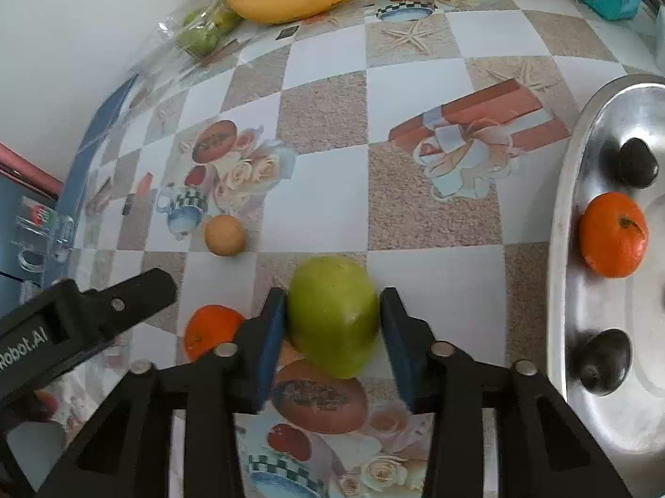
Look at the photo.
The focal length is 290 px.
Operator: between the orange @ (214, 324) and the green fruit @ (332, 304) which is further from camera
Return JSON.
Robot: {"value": "orange"}
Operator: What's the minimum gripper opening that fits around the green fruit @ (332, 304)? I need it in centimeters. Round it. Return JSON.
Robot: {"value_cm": 4}
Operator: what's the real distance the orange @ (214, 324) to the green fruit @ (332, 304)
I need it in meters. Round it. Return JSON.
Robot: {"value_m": 0.07}
